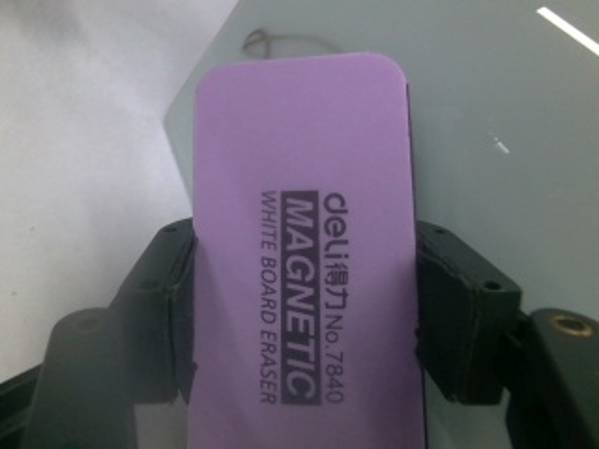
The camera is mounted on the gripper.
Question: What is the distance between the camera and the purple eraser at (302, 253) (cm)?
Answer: Around 8.2 cm

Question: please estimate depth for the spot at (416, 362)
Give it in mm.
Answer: Around 82 mm

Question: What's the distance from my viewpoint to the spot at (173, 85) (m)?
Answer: Around 0.220 m

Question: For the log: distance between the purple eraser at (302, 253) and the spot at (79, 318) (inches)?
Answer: Around 1.7 in

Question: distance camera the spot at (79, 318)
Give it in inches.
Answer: Around 2.6 in

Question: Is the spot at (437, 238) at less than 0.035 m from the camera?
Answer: No

